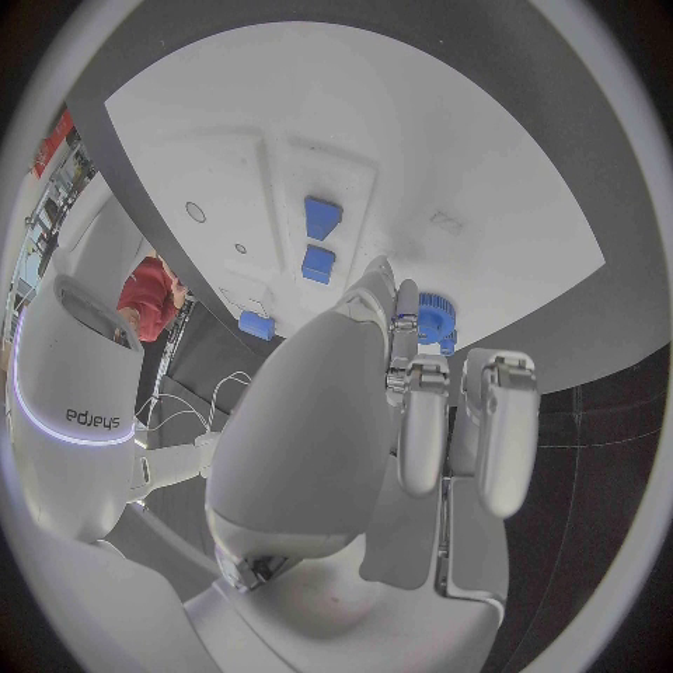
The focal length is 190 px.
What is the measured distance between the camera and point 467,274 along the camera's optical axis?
0.400 ft

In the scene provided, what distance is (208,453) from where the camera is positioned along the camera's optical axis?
1.648ft

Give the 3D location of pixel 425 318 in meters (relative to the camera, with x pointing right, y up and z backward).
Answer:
(0.078, 0.012, -0.159)

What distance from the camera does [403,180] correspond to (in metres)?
0.086

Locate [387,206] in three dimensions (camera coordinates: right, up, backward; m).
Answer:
(0.030, 0.063, -0.103)

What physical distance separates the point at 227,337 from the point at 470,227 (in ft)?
5.045

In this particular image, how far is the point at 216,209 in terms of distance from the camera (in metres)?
0.124

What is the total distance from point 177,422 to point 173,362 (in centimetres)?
43.0

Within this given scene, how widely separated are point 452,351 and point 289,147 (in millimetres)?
202

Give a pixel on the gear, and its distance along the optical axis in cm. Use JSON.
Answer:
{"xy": [438, 320], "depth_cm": 15.9}

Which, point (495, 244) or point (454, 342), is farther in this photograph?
point (454, 342)

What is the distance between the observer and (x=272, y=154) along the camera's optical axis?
8.9 cm

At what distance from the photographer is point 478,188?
0.073 meters

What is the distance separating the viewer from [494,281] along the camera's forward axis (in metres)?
0.116

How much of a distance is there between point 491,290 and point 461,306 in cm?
3.1

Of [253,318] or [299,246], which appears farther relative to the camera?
[253,318]

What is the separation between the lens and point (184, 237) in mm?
174

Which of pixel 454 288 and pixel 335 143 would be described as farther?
pixel 454 288
